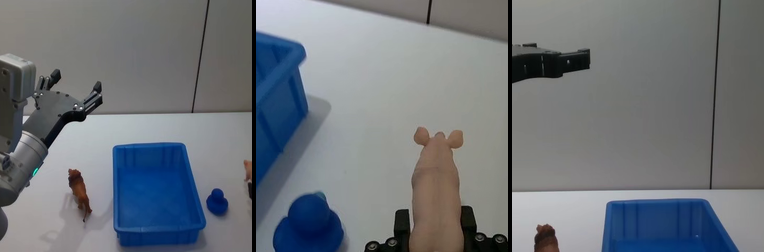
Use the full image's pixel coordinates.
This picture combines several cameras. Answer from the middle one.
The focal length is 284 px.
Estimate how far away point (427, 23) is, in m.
0.457
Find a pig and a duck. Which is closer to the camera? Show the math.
Pig: at (434, 197), depth ~ 15.8 cm
Duck: at (308, 233), depth ~ 18.7 cm
Comparison: 15.8 < 18.7
Answer: pig
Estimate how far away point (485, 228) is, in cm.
24.1
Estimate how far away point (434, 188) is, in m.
0.161
